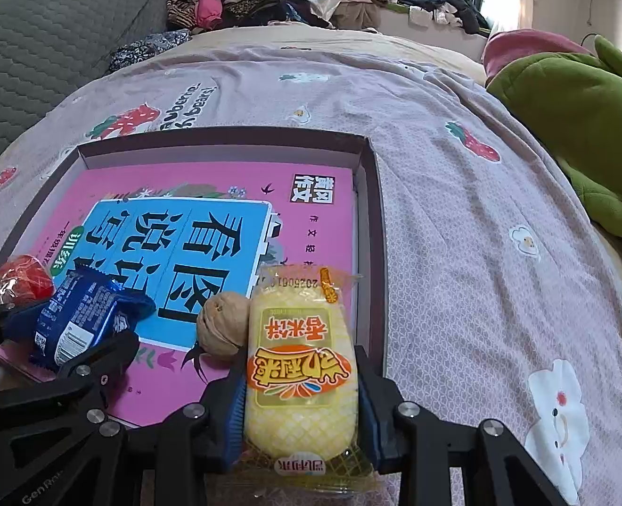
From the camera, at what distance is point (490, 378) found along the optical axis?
130mm

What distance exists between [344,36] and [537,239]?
1.015m

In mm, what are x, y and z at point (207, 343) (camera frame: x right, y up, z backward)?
(-48, -41, -123)

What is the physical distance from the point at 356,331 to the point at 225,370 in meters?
0.071

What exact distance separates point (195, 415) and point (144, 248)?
5.74 inches

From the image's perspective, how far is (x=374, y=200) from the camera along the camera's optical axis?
179 millimetres

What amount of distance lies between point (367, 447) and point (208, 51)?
2.380ft

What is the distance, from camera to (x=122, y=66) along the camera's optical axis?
0.721 meters

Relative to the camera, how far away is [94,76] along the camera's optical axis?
66.6cm

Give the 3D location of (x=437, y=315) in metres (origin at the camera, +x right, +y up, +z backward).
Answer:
(0.075, -0.035, -0.157)

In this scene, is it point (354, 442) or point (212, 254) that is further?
point (212, 254)

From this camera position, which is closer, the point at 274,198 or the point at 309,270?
the point at 309,270

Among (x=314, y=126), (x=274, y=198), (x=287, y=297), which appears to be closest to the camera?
(x=287, y=297)

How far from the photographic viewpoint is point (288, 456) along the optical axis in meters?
0.071

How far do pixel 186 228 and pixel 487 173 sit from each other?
0.283 metres

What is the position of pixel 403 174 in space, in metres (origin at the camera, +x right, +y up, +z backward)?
(0.081, 0.069, -0.239)

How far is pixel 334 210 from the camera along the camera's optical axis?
201mm

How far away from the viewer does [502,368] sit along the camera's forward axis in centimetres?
13.3

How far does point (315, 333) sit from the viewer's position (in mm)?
101

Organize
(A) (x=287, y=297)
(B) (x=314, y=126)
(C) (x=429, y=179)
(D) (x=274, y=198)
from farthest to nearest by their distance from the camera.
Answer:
(B) (x=314, y=126) → (C) (x=429, y=179) → (D) (x=274, y=198) → (A) (x=287, y=297)

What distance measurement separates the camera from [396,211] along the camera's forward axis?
0.688 ft

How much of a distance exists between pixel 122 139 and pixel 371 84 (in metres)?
0.341

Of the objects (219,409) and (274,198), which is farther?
(274,198)
